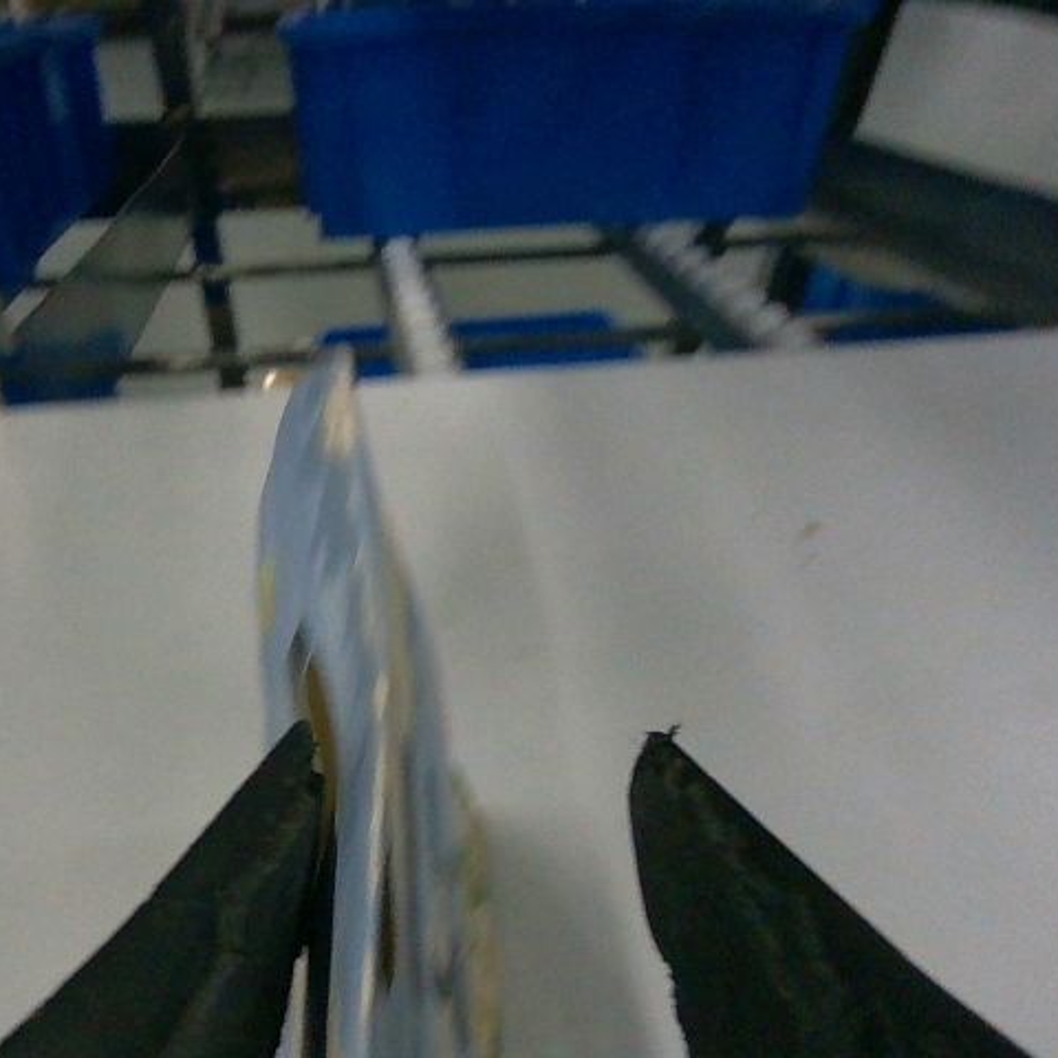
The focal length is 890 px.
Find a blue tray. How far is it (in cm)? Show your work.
Location: (697, 126)
Opposite edges: (298, 123), (827, 109)
Size in the image = √((827 - 298)² + (123 - 109)²) = 529 px
Physical size ≈ 45.8 cm
Depth = focal length × physical size / size in the image = 890 × 45.8 / 529 = 77.1 cm
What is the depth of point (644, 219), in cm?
79.8
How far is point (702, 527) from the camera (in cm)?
32.8
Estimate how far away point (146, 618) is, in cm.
30.6
